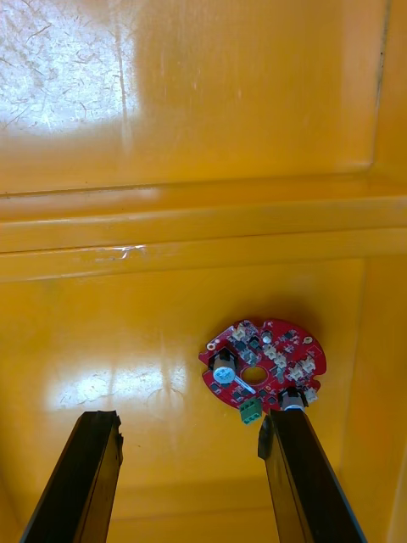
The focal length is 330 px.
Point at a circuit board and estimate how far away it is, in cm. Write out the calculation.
Pixel: (283, 355)
Opposite edges: (204, 378), (323, 350)
Size in pixels = √((323 − 204)² + (378 − 350)²) = 122 px
True size ≈ 9.1 cm
Depth = focal length × true size / size in pixels = 330 × 9.1 / 122 = 24.6 cm
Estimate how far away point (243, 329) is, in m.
0.229
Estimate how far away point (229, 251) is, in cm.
16.0
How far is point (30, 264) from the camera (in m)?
0.159
